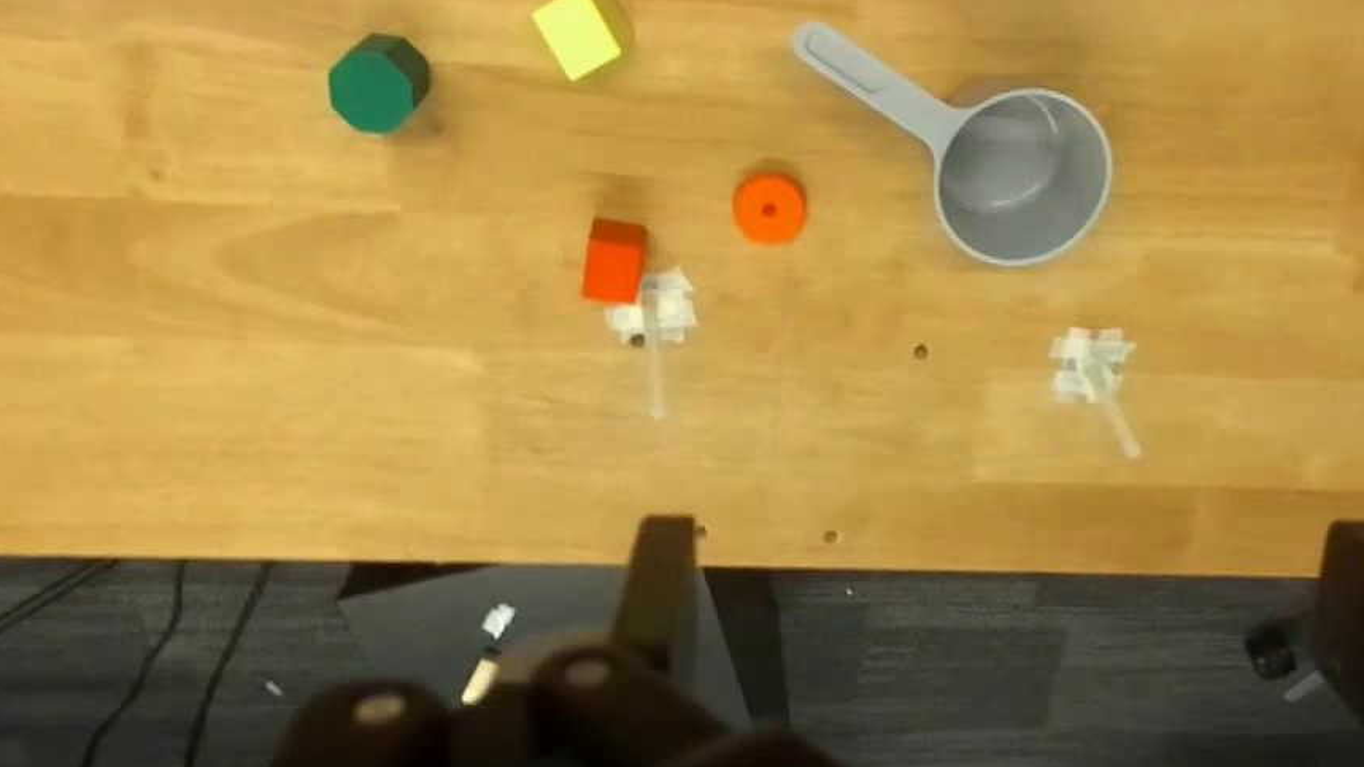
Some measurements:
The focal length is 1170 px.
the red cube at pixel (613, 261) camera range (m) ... 0.582
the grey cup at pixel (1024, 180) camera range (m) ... 0.608
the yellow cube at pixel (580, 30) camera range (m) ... 0.535
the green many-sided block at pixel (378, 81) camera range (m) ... 0.531
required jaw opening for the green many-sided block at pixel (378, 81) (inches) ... 1.9
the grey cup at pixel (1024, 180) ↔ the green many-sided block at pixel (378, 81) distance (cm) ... 32.1
